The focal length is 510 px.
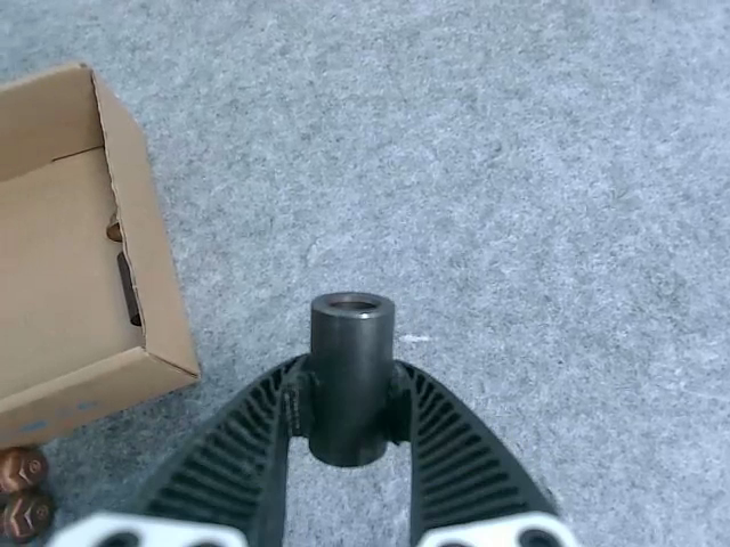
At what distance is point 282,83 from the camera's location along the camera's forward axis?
0.29 m

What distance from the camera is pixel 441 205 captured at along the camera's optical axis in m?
0.25

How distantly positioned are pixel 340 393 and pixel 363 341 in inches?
0.52

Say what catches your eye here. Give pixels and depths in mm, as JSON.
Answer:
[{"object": "black sleeve", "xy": [353, 376], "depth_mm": 113}, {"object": "cardboard box", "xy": [143, 263], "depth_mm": 213}]

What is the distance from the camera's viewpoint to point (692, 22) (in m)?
0.28

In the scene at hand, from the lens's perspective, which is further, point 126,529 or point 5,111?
point 5,111

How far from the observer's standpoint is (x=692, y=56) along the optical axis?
271 mm

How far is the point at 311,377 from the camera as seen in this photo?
118 millimetres

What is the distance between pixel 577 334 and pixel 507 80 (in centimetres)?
14.2

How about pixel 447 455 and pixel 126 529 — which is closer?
pixel 126 529

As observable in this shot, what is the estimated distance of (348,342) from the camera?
11.2 cm

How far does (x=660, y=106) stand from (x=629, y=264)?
91 millimetres

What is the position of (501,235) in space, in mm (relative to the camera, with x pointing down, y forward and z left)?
(-18, 246, -59)

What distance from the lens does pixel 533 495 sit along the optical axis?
83 mm

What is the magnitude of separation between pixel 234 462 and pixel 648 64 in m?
0.29

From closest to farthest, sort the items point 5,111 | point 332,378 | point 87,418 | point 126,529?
point 126,529 < point 332,378 < point 87,418 < point 5,111

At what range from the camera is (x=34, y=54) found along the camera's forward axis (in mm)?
319

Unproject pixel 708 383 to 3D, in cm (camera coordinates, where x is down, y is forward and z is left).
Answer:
(4.5, 21.3, -13.7)
